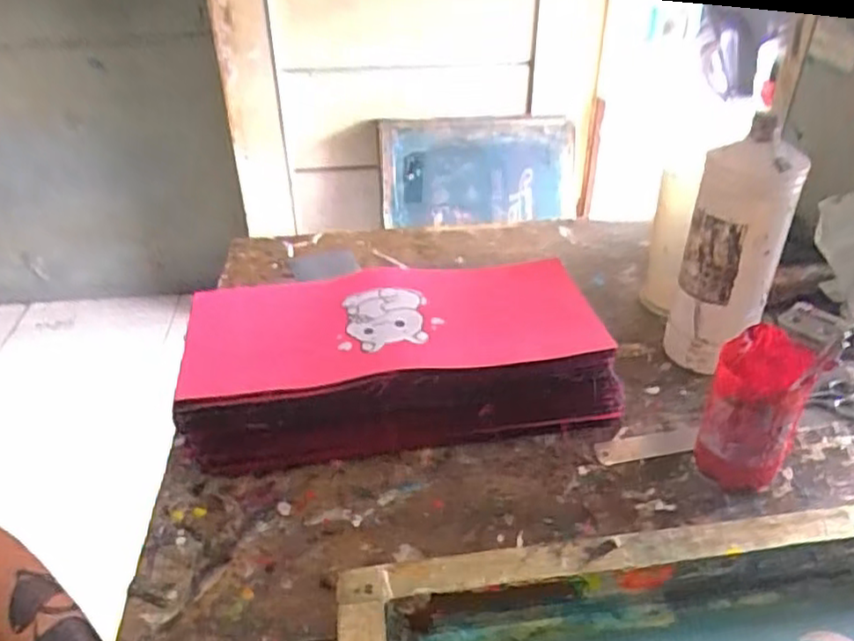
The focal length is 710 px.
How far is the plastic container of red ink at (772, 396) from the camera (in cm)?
54.5
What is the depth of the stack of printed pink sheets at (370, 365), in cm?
64.2
